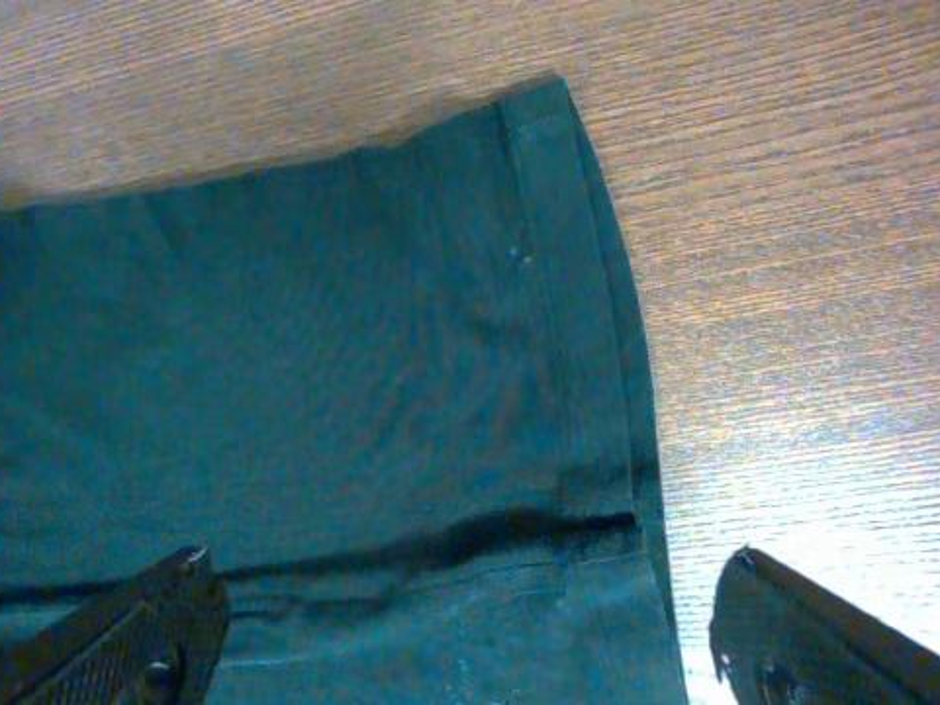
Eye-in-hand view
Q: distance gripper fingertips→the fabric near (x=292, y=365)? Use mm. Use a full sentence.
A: The gap between the jaw tips and the fabric is about 166 mm.
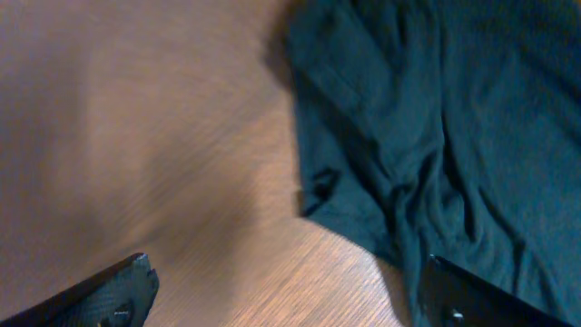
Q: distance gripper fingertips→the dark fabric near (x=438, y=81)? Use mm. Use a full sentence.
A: The gap between the jaw tips and the dark fabric is about 150 mm.
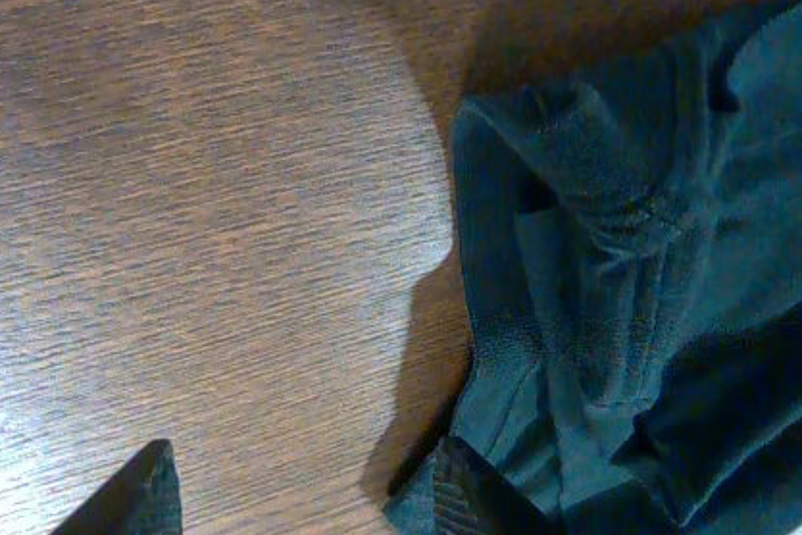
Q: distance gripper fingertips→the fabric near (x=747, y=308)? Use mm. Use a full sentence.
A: The gap between the jaw tips and the fabric is about 125 mm.
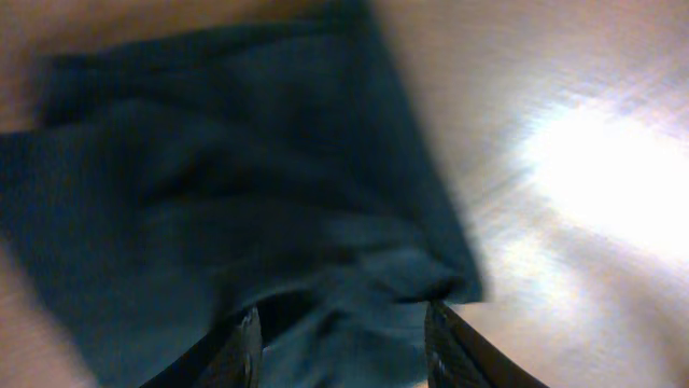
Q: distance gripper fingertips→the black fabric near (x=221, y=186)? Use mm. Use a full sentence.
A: The gap between the jaw tips and the black fabric near (x=221, y=186) is about 96 mm.
